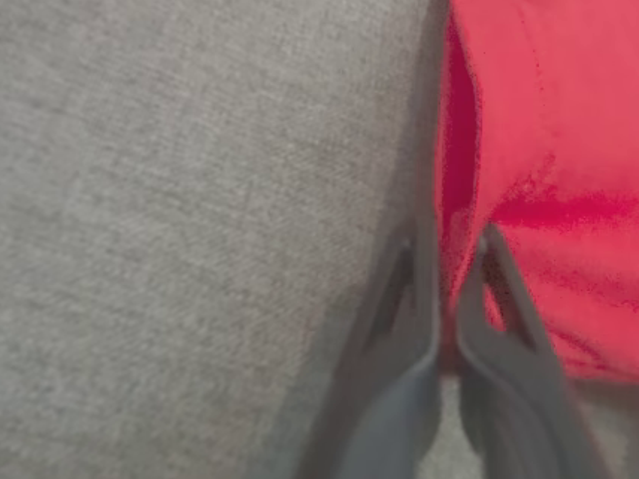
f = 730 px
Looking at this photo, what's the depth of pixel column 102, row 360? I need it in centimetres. The camera is 10.6 centimetres from pixel column 102, row 360.
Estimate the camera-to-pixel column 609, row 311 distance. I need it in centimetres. Depth: 11.7 centimetres.
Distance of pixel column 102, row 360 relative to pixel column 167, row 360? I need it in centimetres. Around 0.8 centimetres.
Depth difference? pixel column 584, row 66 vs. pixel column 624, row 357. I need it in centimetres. 3.4 centimetres farther.
